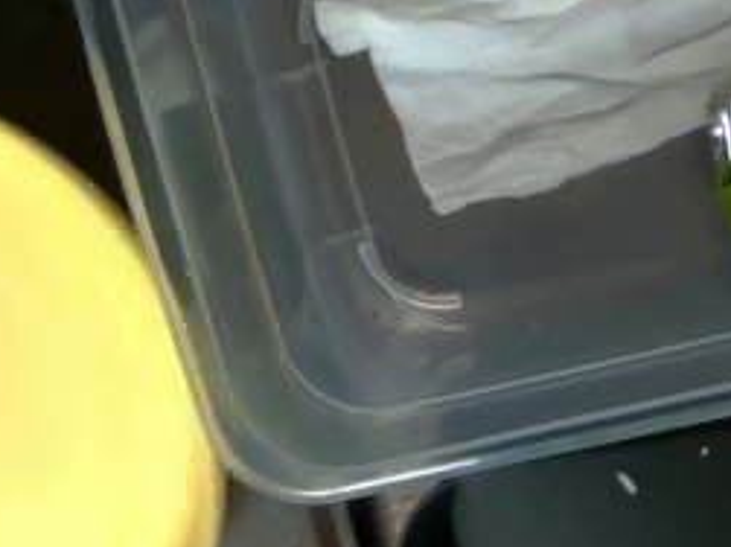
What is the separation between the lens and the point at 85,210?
266 mm

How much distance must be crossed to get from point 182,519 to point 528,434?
0.15 meters

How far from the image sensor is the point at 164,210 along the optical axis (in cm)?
16.5

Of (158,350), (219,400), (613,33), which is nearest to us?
(219,400)

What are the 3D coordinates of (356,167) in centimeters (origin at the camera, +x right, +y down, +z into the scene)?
(-0.2, -2.8, 25.5)

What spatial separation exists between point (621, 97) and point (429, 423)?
10.5 centimetres

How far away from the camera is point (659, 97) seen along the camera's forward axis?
23.0 centimetres

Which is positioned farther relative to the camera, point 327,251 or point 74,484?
point 74,484

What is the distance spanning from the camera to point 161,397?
271 mm

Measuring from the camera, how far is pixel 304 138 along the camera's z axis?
25.6 cm

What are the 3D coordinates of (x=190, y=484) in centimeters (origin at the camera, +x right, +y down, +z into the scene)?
(-5.0, 6.1, 27.0)

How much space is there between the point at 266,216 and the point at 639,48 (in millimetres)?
101

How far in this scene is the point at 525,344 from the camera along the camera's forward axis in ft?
0.82

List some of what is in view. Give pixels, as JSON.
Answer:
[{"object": "clear plastic tub", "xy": [170, 144]}]

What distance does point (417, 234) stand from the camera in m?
0.25

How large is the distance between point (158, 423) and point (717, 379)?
16.8 cm

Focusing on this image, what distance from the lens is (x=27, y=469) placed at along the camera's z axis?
28.1 centimetres

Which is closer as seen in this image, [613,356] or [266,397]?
[266,397]
